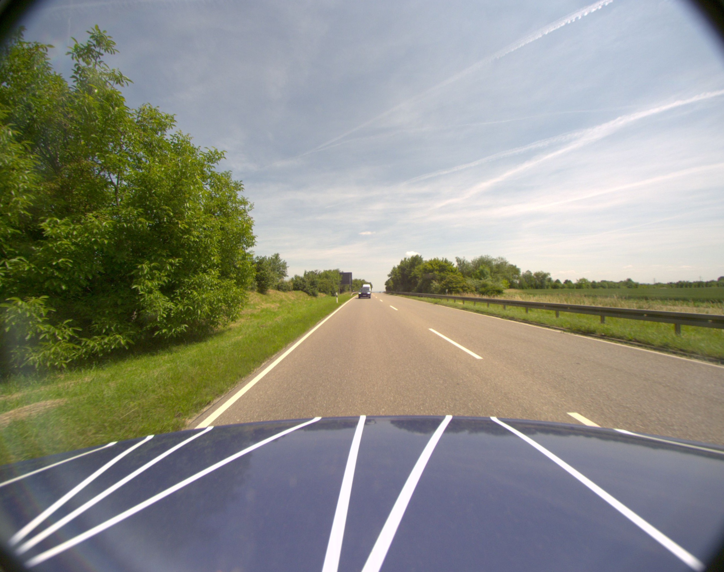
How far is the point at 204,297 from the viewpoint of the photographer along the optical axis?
682 centimetres

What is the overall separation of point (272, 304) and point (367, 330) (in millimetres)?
12439

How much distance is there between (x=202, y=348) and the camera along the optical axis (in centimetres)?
748

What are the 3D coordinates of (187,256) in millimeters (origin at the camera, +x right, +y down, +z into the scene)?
(-4673, -848, 6735)

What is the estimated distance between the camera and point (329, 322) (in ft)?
40.3

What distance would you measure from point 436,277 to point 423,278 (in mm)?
9300

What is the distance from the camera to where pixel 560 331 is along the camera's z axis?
28.1 feet

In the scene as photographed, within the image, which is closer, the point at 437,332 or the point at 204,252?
the point at 204,252

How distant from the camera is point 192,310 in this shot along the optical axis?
6.53 meters

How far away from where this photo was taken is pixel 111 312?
6.05 meters

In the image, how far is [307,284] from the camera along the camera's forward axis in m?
35.0

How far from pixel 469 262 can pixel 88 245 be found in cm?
6705

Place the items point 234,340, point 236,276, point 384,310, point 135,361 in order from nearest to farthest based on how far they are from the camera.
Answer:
point 135,361 < point 234,340 < point 236,276 < point 384,310

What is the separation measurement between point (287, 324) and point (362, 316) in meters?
4.64

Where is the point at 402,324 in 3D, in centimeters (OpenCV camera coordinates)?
(170, 155, 1101)

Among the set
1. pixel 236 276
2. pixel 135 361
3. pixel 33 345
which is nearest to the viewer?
pixel 33 345

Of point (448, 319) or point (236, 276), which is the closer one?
point (236, 276)

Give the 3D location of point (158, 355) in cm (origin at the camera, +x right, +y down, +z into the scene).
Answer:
(-568, 184, 707)

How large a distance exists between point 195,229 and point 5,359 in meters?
4.15

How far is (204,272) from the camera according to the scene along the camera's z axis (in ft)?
24.7

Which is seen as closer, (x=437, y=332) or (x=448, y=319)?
(x=437, y=332)

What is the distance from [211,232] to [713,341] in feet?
43.8

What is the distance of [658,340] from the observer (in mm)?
6148
